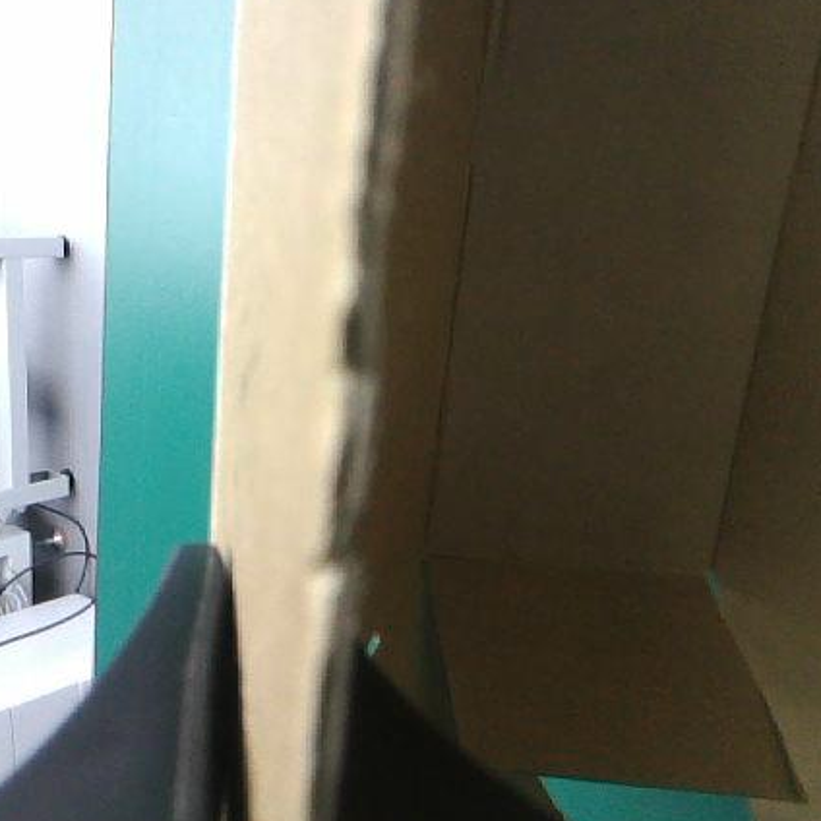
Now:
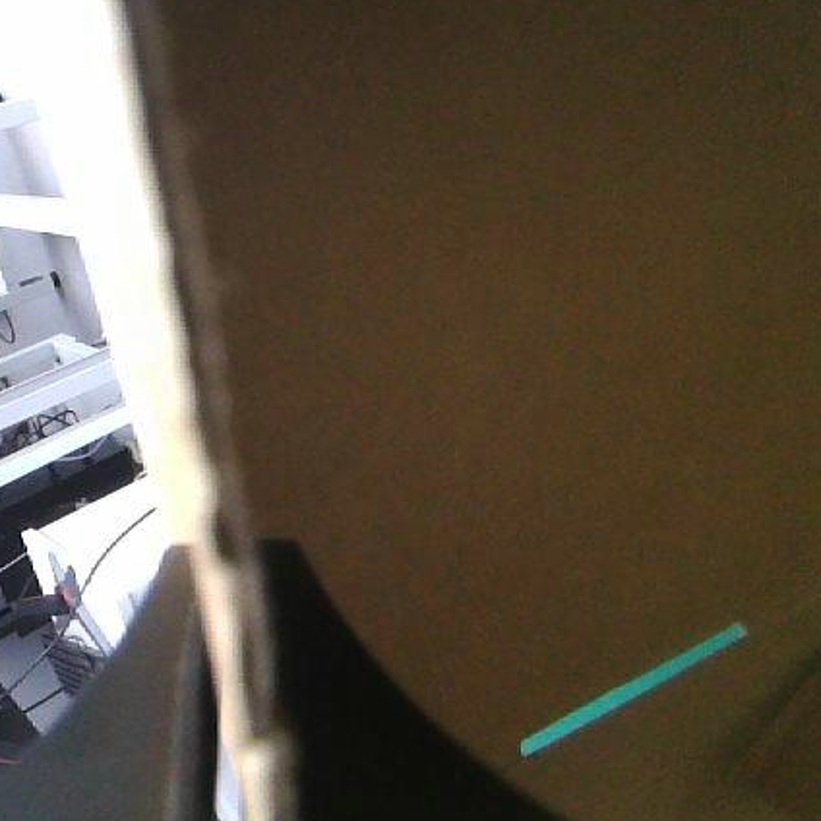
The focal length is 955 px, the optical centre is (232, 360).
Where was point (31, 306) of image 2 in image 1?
out of view
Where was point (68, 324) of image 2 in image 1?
out of view
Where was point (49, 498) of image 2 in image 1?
out of view
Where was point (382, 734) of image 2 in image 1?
on the gripper
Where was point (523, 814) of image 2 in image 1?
on the gripper
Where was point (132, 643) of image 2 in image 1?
on the gripper
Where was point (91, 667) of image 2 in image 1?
out of view
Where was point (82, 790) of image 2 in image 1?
on the gripper
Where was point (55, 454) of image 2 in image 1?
out of view
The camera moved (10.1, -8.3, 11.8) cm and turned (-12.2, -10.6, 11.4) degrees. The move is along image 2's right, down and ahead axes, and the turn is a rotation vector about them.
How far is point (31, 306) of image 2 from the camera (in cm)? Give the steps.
Match in image 1: out of view, so can't triangulate
Estimated depth: about 356.1 cm
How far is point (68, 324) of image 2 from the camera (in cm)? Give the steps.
Match in image 1: out of view, so can't triangulate
Estimated depth: about 335.2 cm
